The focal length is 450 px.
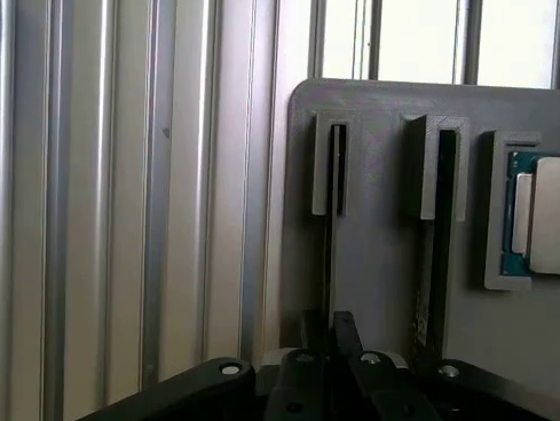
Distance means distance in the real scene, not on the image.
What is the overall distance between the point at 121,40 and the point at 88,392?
143mm

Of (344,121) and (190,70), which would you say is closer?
(344,121)

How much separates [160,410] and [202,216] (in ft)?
0.334

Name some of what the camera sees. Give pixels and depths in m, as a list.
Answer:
- matte grey holder [383, 238]: 0.173 m

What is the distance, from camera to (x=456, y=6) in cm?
17.3

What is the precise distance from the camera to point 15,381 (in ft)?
0.613

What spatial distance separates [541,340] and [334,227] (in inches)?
3.85

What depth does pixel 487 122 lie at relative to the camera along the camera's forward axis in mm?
169

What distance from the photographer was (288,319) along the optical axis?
0.591ft

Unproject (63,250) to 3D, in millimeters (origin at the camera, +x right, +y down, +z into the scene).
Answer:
(-88, 16, 186)

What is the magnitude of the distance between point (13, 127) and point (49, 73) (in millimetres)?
26

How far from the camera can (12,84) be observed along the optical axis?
0.590ft

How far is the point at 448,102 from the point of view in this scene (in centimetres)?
16.9

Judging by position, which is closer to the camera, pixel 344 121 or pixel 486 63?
pixel 344 121

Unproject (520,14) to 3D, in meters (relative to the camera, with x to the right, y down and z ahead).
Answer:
(0.095, -0.078, 0.173)

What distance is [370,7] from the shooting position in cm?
17.6

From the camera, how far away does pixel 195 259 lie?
18.3 cm
